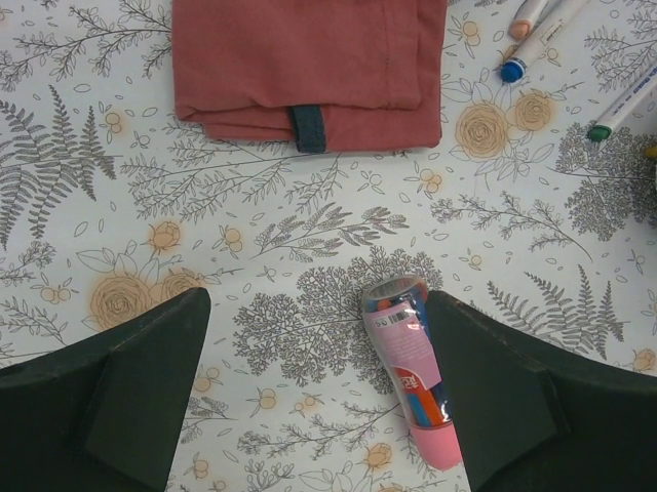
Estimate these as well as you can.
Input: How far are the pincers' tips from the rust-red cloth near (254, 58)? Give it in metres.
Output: 0.164 m
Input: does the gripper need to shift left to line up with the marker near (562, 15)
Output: No
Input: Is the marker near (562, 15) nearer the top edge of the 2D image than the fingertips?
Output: Yes
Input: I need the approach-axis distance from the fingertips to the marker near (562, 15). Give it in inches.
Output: 8.5 in
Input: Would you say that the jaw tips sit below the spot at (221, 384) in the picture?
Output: No
